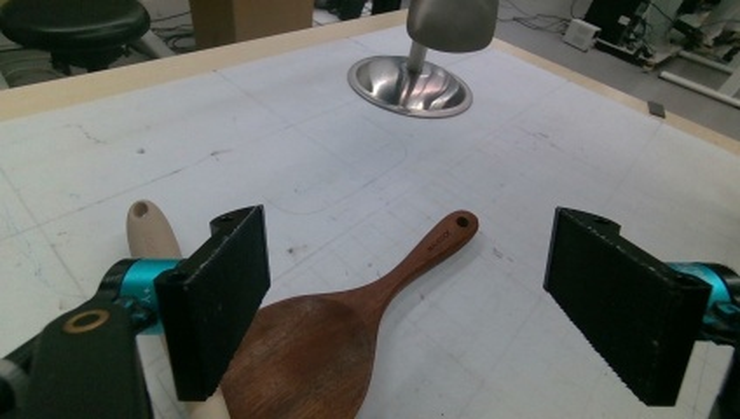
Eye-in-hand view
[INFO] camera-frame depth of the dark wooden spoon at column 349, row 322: 20.2 centimetres
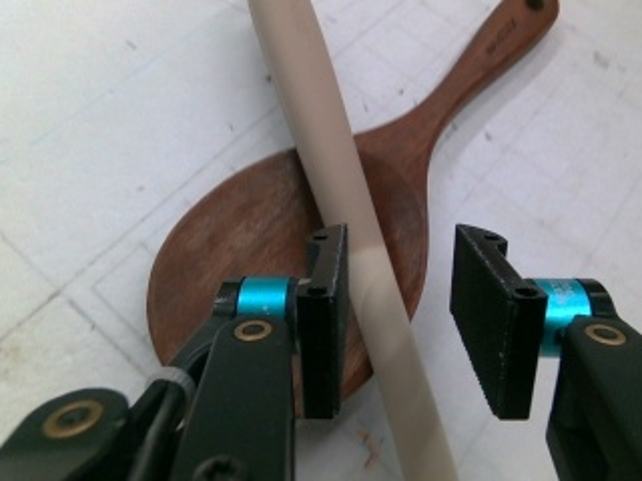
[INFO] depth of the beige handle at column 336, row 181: 11.1 centimetres
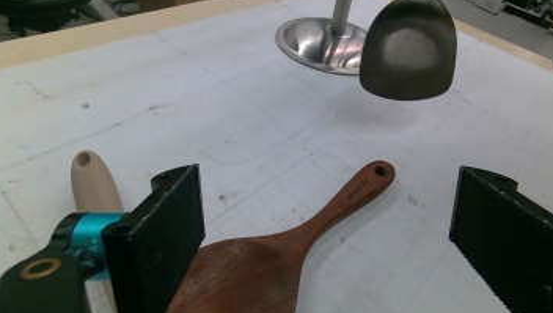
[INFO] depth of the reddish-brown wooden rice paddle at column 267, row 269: 19.3 centimetres
